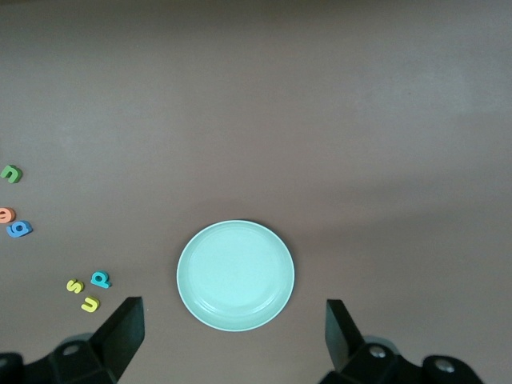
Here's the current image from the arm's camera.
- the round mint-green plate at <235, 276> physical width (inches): 8
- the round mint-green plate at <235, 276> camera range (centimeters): 54
